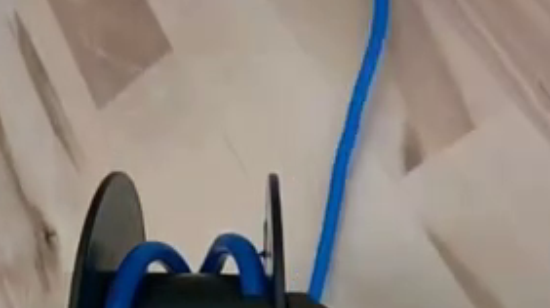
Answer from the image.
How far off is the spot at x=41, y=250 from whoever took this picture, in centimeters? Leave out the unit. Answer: 27.4
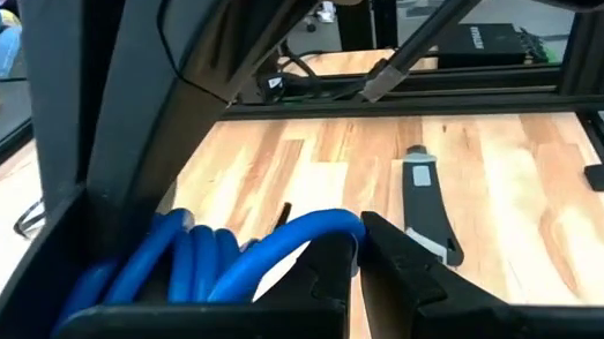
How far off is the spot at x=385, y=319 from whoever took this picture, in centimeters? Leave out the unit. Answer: 7.2
